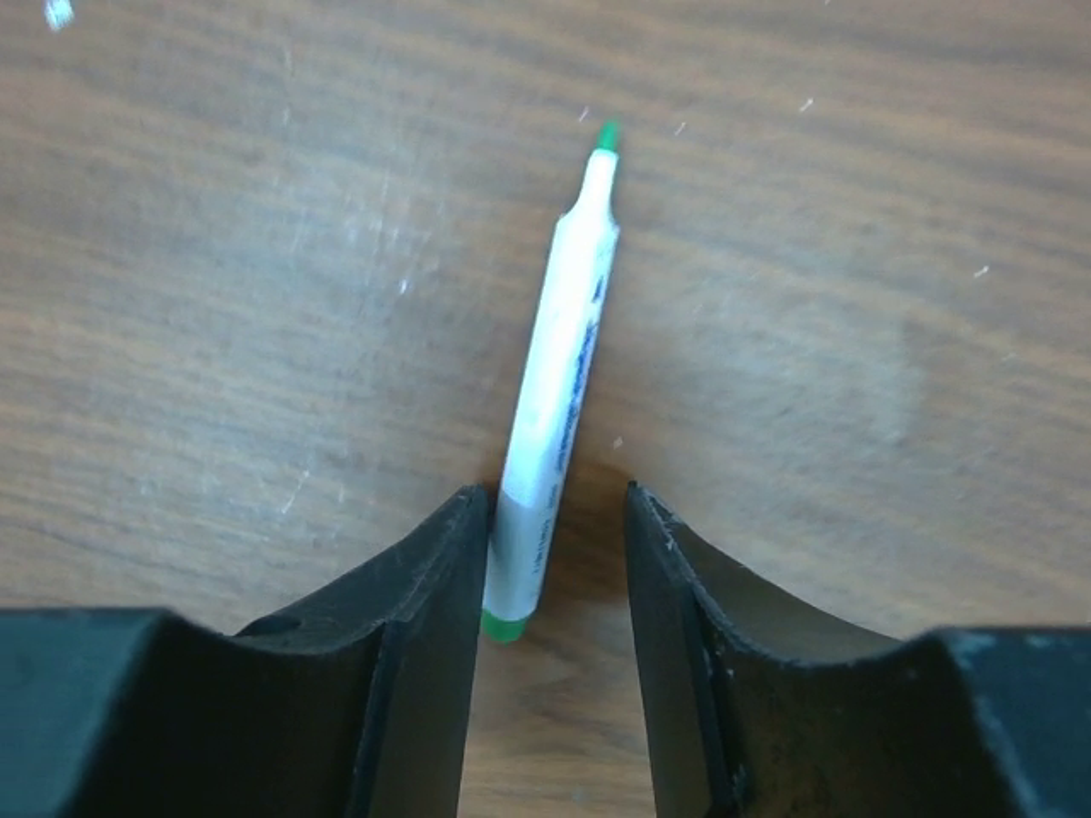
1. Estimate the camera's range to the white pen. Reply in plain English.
Maybe 13.7 cm.
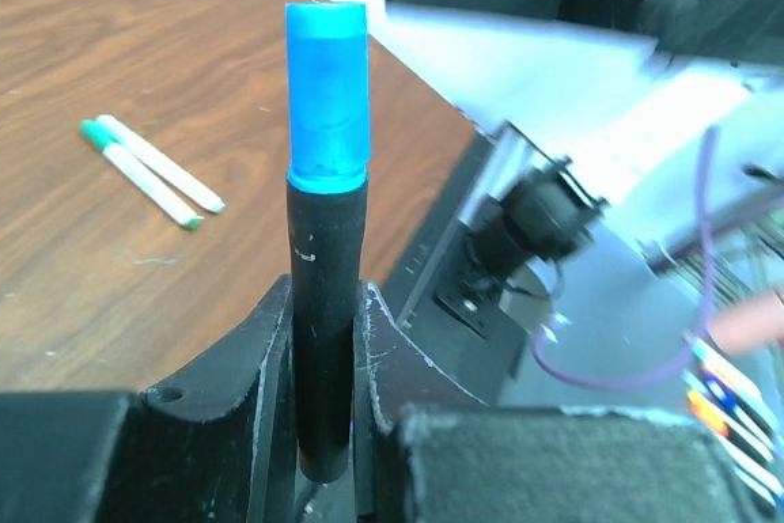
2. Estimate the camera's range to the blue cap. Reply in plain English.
Maybe 9.0 cm.
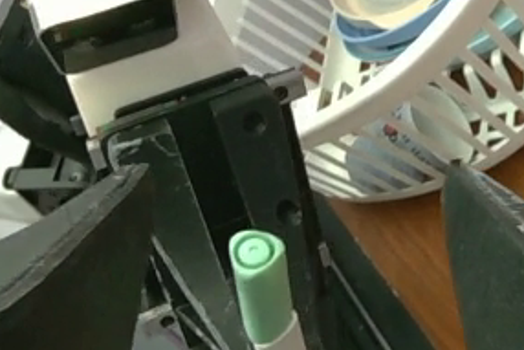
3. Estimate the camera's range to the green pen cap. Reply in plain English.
Maybe 15.6 cm.
